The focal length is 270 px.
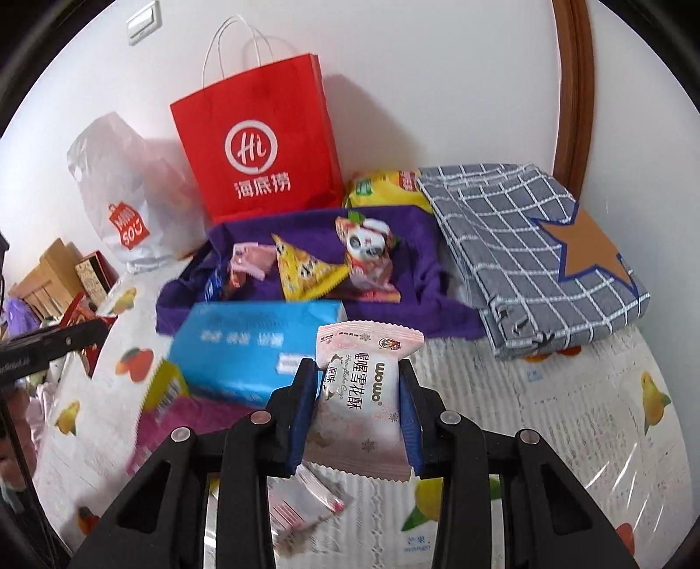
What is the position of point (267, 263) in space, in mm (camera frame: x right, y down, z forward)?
(-115, -45, 342)

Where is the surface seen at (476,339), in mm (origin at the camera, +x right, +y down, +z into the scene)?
(116, 40, 237)

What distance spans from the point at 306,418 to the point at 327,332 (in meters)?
0.05

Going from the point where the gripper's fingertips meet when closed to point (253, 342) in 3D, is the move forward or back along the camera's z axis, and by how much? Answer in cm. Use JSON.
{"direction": "forward", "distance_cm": 6.1}

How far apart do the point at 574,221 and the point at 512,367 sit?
270 millimetres

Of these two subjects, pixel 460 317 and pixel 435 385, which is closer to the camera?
pixel 435 385

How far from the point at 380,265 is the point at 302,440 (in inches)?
8.37

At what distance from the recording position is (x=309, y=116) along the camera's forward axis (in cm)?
29.4

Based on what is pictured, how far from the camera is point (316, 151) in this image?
0.33 m

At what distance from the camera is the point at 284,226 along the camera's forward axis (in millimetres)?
402

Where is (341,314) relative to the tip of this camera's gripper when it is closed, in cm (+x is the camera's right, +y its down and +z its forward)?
(-1.2, -2.3, 8.0)

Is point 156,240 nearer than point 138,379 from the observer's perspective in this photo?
No

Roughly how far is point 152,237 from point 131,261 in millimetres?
105

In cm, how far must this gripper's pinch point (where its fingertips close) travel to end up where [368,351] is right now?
1.8

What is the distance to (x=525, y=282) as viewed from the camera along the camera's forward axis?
9.34 inches

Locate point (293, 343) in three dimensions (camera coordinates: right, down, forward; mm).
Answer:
(-44, 33, 186)

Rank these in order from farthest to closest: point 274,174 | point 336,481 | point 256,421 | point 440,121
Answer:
point 440,121, point 274,174, point 336,481, point 256,421

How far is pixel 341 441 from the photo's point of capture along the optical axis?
0.09 metres

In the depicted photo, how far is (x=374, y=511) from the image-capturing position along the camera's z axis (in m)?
0.14

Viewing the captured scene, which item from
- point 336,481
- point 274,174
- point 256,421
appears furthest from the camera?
point 274,174

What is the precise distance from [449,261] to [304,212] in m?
0.23

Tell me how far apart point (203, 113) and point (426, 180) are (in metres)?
0.35

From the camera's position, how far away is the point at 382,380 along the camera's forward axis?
0.10 metres

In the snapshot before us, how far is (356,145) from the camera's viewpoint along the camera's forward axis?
430 millimetres

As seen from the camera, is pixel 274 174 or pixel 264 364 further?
pixel 274 174

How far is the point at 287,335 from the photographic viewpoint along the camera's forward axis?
19.2cm

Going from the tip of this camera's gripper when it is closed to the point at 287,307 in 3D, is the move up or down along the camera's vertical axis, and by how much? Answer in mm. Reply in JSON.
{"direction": "up", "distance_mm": 29}
